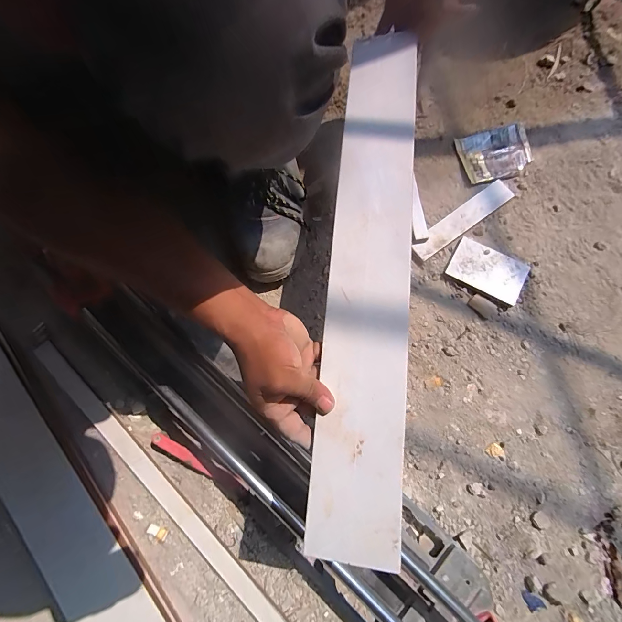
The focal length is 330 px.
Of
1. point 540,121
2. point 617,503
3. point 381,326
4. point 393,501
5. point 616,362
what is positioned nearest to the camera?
point 393,501

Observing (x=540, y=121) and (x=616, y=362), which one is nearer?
(x=616, y=362)

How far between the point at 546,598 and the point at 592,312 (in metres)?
0.394

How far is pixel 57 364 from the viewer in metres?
0.490

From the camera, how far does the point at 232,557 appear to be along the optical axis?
407 mm

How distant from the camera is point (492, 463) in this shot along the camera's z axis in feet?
1.385

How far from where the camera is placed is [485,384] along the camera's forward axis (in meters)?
0.447

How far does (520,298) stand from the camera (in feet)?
1.574

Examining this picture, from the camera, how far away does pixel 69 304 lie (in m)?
0.432

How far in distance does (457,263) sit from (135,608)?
616 mm

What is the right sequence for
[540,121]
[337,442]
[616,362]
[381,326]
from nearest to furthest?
[337,442] < [381,326] < [616,362] < [540,121]

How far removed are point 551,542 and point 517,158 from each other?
57.8 centimetres

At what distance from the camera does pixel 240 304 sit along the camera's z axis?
29.0cm

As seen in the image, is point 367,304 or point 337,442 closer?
point 337,442

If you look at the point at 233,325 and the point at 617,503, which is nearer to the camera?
the point at 233,325

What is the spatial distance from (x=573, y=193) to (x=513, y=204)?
0.103 m

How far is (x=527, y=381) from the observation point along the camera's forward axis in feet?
1.464

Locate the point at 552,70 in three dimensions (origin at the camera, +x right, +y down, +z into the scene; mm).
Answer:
(439, -433, 603)

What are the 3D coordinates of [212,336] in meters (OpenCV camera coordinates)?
(-0.138, 0.038, 0.471)

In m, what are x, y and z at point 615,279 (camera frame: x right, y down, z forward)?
(0.469, -0.047, 0.485)

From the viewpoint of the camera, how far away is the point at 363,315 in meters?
0.319

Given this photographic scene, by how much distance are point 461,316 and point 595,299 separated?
20.7cm

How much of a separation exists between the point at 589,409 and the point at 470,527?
23.5 centimetres
